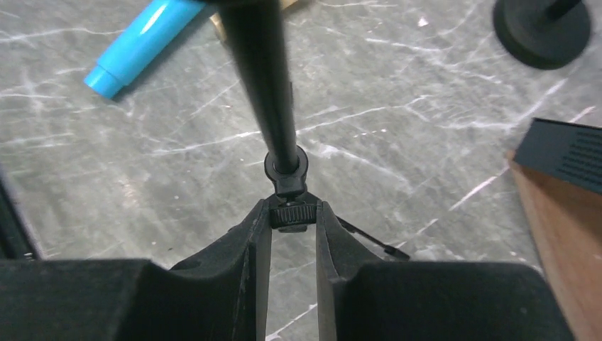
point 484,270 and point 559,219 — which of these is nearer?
point 484,270

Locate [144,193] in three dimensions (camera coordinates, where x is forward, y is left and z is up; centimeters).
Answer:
(28.1, 14.9, -2.2)

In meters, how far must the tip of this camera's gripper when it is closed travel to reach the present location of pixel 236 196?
0.150

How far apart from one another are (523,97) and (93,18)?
1.505ft

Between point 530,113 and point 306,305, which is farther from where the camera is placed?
point 530,113

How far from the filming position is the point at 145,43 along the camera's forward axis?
28.1cm

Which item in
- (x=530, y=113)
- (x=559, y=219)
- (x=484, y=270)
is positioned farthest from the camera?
(x=530, y=113)

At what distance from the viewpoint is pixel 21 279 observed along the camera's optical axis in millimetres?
33

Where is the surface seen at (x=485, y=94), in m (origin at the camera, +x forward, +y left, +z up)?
(0.328, -0.192, 0.080)

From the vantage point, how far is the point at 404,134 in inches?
12.28

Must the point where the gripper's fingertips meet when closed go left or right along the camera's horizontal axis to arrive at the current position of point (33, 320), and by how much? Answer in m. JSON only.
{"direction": "left", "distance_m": 0.022}

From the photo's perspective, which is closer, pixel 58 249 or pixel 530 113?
pixel 58 249

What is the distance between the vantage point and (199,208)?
282 mm

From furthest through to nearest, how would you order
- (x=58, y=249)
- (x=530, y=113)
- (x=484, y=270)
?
(x=530, y=113)
(x=58, y=249)
(x=484, y=270)

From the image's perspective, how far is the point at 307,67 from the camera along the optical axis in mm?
317

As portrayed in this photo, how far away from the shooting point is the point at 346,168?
0.300 m

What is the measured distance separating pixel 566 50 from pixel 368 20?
8.55 inches

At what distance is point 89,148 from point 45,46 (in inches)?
4.54

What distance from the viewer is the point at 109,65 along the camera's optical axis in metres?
0.271

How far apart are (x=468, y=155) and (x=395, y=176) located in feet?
0.265

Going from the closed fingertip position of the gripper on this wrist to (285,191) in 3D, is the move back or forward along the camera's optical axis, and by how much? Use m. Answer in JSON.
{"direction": "back", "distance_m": 0.020}

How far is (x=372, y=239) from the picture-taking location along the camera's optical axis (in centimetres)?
28.9

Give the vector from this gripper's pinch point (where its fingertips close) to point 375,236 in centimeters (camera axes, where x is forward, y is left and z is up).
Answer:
(14.1, -7.0, -4.5)

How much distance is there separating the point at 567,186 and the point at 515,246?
7.9 centimetres

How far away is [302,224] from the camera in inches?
5.18

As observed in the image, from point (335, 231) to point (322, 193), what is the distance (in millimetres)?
192

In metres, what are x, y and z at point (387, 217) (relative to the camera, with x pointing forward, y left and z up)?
(0.295, -0.078, -0.046)
